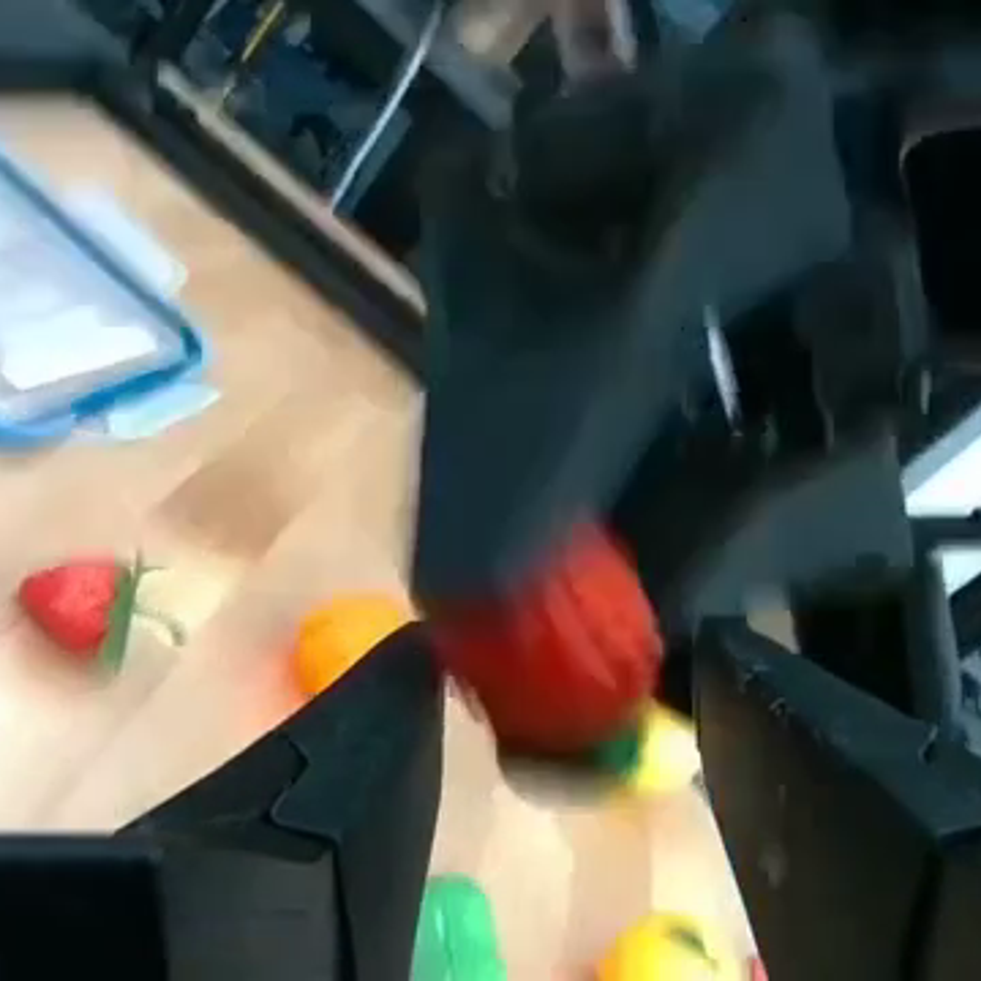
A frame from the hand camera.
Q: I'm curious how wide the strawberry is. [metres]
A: 0.037 meters.
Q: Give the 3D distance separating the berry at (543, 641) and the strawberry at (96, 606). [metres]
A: 0.230 meters.
